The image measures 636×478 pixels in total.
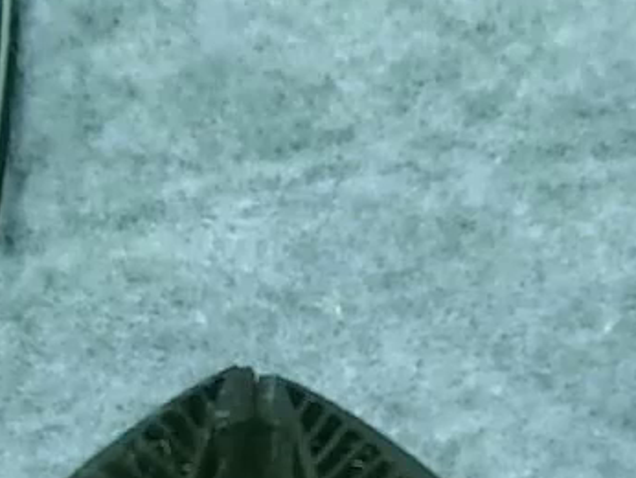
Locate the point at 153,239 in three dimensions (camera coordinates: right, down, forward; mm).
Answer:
(-26, 0, 132)

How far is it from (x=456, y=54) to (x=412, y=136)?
0.015 meters

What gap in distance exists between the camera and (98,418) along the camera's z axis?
12.9 centimetres

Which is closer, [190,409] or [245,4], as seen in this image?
[190,409]

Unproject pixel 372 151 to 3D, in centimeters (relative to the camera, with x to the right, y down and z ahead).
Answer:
(0.9, -1.4, 13.2)

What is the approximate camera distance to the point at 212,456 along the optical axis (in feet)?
0.345

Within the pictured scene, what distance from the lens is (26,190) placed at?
5.31 inches

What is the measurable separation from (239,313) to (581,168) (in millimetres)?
58

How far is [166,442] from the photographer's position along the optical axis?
4.15 inches

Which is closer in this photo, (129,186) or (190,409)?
(190,409)

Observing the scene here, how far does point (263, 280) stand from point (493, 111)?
4.5 centimetres

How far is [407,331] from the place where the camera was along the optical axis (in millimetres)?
127

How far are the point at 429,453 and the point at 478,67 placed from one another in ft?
0.200

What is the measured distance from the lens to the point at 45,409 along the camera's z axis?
0.130 meters

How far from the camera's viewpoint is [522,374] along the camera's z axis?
0.125m

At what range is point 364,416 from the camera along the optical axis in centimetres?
12.6

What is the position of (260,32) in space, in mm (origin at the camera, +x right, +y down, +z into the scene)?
(-9, -34, 135)

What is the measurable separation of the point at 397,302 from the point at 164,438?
42 millimetres

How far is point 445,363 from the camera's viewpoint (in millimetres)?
126

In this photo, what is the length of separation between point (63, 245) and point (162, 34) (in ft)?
0.125
